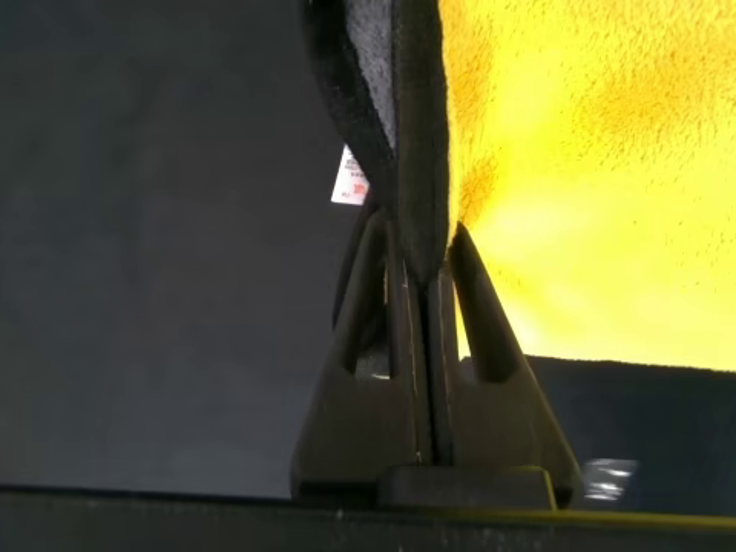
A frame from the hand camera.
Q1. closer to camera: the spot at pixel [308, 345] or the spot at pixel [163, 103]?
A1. the spot at pixel [163, 103]

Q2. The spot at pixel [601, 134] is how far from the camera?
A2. Close to 15.8cm.

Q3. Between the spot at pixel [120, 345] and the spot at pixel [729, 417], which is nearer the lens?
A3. It's the spot at pixel [729, 417].

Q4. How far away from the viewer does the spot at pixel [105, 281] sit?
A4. 22.6cm.

